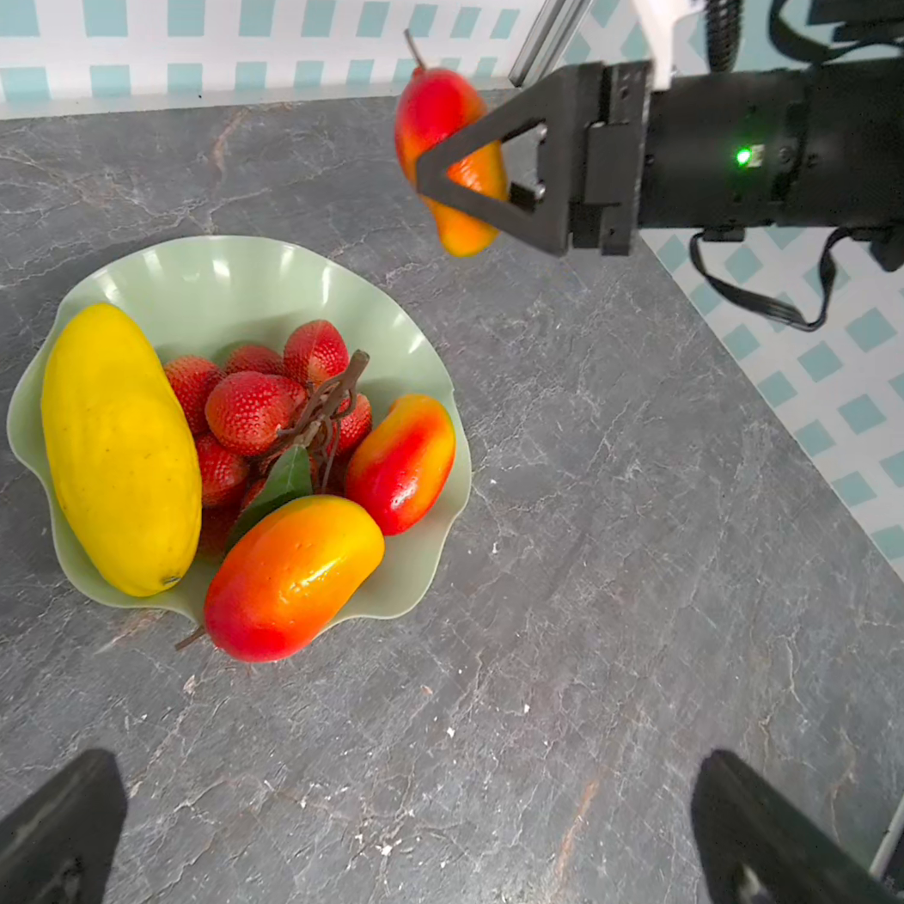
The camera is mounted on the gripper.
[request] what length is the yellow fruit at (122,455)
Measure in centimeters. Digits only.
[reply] 11.5
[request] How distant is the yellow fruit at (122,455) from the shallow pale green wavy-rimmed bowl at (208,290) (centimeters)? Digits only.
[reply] 14.5
